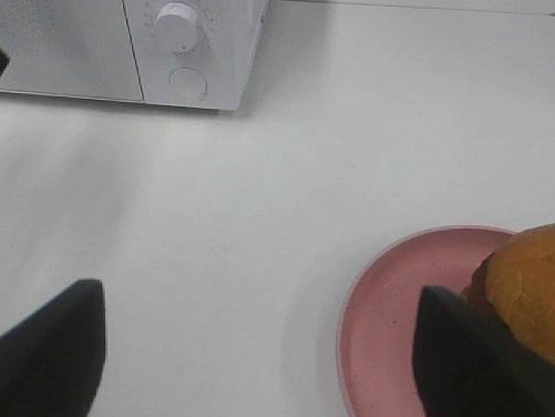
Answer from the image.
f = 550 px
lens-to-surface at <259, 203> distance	0.461 m
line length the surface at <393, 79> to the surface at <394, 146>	0.102 m
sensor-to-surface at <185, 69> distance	0.491 m
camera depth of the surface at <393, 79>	0.567 m
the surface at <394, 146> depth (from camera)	0.502 m
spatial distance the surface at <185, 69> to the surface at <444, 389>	0.421 m
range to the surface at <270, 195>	0.466 m
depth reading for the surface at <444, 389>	0.121 m
